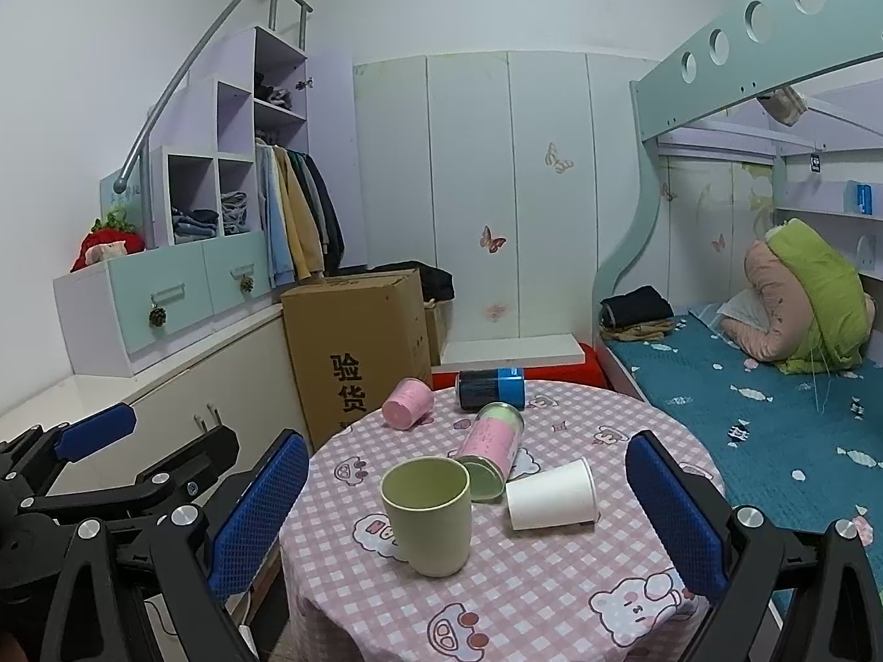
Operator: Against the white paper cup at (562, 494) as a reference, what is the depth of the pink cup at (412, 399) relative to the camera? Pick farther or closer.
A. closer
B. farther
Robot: B
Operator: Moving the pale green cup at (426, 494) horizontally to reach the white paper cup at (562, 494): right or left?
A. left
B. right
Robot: B
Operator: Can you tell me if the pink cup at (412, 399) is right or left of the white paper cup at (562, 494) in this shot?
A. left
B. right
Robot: A
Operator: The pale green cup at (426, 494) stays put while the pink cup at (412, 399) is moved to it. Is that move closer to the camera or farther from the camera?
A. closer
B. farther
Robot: A
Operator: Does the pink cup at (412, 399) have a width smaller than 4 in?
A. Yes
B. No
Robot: A
